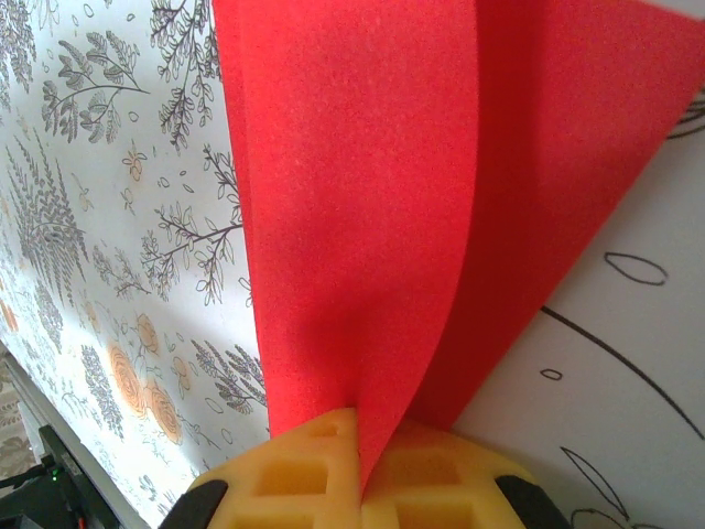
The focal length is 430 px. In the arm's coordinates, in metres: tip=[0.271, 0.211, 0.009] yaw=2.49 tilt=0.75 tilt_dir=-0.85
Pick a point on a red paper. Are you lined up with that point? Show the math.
Red paper: at (356, 96)
Going straight down, the gripper lands at: (366, 424)
Offset right in the picture ~ 0.005 m (measured in the arm's xy plane; from this camera angle, the point appears left of the landing spot)
Offset up in the picture ~ 0.067 m
Picture right, in the arm's axes = (cos(yaw), sin(yaw)) = (cos(2.49), sin(2.49)) = (-0.795, 0.606)
Picture up, in the arm's axes = (-sin(yaw), cos(yaw)) = (-0.606, -0.795)
Move = offset right * picture right + offset up * picture up = 0.005 * (-0.795, 0.606) + 0.067 * (-0.606, -0.795) = (-0.045, -0.050) m
New position = tip + move = (0.271, 0.211) + (-0.045, -0.050) = (0.226, 0.161) m
Distance to move = sqrt((-0.045)**2 + (-0.050)**2) = 0.067 m
Lined up (within 0.02 m)? 0.067 >= 0.02, so no
